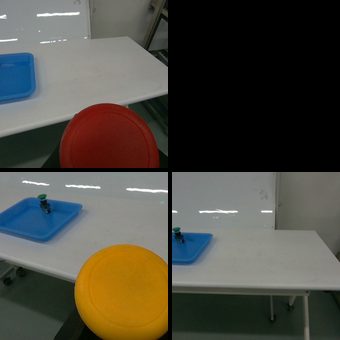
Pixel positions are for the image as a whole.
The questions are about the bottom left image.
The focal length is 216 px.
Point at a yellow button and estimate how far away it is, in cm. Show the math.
Location: (126, 293)
Endpoints: (92, 255), (162, 335)
Size in pixels = √((162 - 92)² + (335 - 255)²) = 106 px
True size ≈ 3.7 cm
Distance from the camera = focal length · true size / size in pixels = 216 · 3.7 / 106 = 7.5 cm
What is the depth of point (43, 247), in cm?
72.4
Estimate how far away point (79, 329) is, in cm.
7.2
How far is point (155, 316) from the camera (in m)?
0.069
